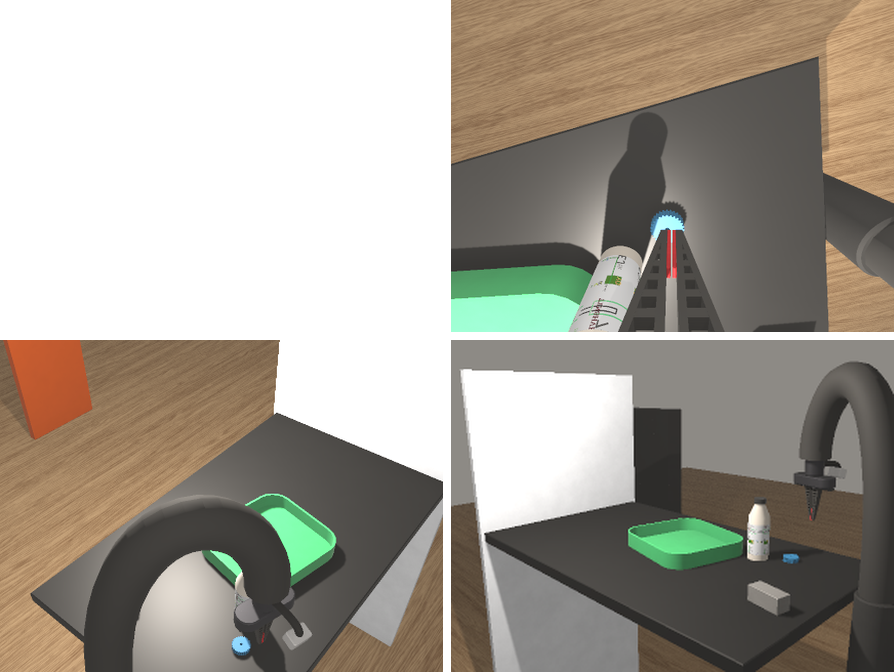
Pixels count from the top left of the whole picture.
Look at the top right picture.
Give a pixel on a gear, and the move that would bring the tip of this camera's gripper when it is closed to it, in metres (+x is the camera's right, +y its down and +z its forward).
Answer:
(665,222), offset (-0.007, 0.022, 0.098)

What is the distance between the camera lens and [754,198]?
0.723 ft

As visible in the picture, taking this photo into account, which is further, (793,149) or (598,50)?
(598,50)

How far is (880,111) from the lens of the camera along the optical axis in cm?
97.0

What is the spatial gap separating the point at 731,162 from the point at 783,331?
0.287m

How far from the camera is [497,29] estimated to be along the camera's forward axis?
827 millimetres

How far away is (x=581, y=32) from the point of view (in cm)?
83.7

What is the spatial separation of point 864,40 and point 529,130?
5.384ft

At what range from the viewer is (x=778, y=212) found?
0.743ft

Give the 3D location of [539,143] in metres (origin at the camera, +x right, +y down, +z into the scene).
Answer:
(-0.135, -0.023, 0.195)

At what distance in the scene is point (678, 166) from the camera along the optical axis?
0.678 feet

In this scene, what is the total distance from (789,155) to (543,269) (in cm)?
31.8

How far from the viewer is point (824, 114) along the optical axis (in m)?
0.968

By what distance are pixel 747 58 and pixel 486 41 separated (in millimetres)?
1158

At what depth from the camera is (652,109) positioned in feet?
0.617

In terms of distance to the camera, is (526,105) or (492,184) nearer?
(492,184)

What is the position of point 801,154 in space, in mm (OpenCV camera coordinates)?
(138, -13, 206)

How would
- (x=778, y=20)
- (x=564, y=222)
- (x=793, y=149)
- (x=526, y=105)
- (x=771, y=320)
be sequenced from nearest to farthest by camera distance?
(x=793, y=149), (x=564, y=222), (x=771, y=320), (x=778, y=20), (x=526, y=105)
